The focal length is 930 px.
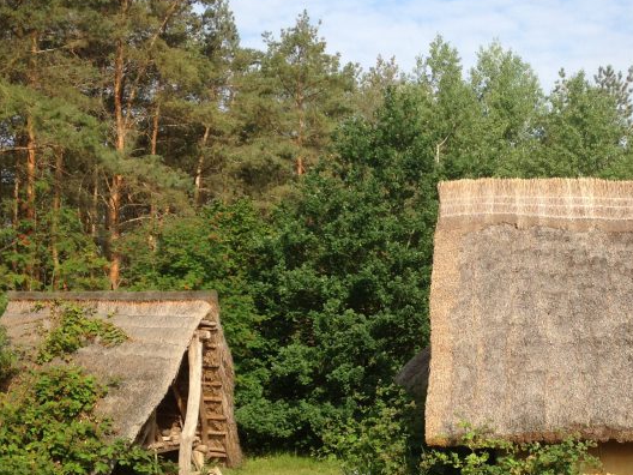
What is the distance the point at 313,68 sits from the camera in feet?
115

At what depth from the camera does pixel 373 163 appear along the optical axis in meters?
21.5

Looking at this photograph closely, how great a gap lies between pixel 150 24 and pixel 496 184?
49.3 feet

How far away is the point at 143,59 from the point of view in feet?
89.5

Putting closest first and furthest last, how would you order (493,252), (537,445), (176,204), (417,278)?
(537,445), (493,252), (417,278), (176,204)

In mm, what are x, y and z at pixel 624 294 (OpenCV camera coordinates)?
(4459, 818, 13023)

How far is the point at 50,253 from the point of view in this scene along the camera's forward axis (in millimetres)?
23885

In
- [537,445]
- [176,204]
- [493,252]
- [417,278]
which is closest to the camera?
[537,445]

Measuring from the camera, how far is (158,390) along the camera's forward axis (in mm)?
13493

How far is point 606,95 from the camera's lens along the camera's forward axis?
1593 inches

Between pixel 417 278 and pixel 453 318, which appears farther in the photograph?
pixel 417 278

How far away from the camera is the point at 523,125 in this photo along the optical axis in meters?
43.7

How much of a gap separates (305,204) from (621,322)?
32.1 feet

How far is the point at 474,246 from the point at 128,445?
5.76m

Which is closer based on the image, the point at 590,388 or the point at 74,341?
the point at 590,388

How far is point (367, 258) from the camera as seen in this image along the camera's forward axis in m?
20.4

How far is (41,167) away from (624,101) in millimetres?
27277

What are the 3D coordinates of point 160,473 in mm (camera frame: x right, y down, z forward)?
(-2275, 3461, 13807)

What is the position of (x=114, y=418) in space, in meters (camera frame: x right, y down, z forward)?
(-2.74, 2.48, 12.99)

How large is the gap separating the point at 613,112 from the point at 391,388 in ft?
96.7

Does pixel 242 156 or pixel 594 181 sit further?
pixel 242 156

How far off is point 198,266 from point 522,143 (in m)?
24.5

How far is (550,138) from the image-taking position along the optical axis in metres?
39.8
